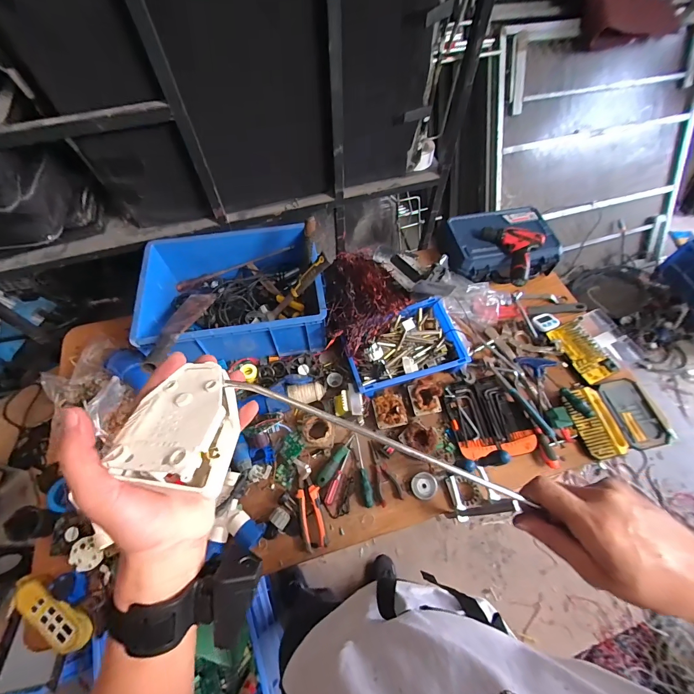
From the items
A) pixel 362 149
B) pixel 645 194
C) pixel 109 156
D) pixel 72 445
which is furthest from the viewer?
pixel 645 194

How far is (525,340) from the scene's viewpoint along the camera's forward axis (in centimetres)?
103.7

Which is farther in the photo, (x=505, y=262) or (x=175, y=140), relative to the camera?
(x=505, y=262)

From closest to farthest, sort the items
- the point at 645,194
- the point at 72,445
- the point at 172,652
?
1. the point at 72,445
2. the point at 172,652
3. the point at 645,194

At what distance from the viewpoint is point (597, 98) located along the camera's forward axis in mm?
1709

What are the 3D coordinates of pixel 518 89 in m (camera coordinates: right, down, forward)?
(0.791, -1.193, 1.547)

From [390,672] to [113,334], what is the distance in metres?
1.099

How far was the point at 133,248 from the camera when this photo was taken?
3.332ft

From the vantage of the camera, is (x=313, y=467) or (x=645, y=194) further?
(x=645, y=194)

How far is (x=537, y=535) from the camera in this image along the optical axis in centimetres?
25.6

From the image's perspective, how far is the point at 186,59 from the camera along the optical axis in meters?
0.701

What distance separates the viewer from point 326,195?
3.532 feet

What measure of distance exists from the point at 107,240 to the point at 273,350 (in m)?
0.605

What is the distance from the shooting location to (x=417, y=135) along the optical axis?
103.4cm

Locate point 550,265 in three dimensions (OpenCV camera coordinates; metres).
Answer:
(0.687, -0.275, 1.128)

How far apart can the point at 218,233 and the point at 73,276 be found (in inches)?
45.32

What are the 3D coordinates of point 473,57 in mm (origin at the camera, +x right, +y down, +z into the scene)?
(325, -744, 860)

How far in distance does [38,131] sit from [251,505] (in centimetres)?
94.7

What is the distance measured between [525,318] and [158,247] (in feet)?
3.764

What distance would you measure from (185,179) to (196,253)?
0.227m

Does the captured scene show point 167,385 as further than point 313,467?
No

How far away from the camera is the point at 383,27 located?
2.604 ft

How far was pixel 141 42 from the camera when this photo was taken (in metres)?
0.647
